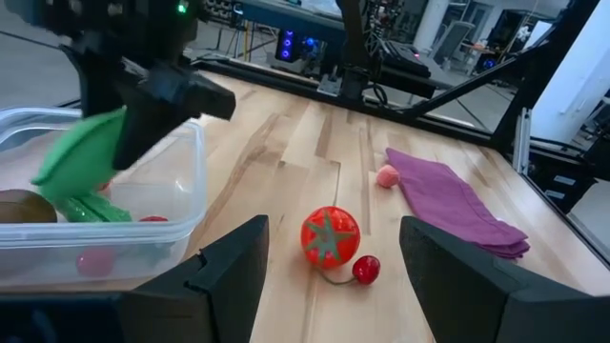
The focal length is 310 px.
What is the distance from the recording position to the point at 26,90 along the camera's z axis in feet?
4.453

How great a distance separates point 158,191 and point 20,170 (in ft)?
0.378

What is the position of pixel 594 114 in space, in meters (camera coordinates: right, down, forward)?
(2.031, -0.424, 2.166)

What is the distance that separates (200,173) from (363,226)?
0.176 meters

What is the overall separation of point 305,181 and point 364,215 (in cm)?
8.1

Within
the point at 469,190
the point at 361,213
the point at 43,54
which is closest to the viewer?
the point at 361,213

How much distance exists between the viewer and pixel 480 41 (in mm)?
3497

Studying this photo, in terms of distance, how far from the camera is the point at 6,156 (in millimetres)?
268

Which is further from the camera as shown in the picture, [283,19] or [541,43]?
[283,19]

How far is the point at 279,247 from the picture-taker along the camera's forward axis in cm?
27.5

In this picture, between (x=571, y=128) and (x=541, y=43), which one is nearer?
(x=541, y=43)

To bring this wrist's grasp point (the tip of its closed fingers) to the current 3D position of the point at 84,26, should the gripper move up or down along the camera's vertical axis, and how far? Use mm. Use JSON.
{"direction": "up", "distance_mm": 111}

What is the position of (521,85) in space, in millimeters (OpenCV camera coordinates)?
(390, -163, 556)

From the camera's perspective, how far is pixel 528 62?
53.7 centimetres

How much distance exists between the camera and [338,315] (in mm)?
231

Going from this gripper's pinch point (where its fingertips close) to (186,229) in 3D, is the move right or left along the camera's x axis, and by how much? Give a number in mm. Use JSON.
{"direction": "left", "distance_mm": 92}

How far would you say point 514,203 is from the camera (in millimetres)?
448

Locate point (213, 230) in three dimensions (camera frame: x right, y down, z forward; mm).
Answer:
(-83, 49, 273)

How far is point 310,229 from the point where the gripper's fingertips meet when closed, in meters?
0.152

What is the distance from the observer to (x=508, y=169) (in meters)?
0.551

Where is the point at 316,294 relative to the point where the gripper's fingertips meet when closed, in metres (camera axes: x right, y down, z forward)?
(-0.003, 0.076, 0.133)

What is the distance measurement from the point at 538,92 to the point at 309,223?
54.2 centimetres

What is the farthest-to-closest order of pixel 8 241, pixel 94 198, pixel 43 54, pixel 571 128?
pixel 571 128
pixel 43 54
pixel 94 198
pixel 8 241

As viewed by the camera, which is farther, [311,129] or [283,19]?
[283,19]

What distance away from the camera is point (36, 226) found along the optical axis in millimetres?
178

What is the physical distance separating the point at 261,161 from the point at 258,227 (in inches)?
11.68
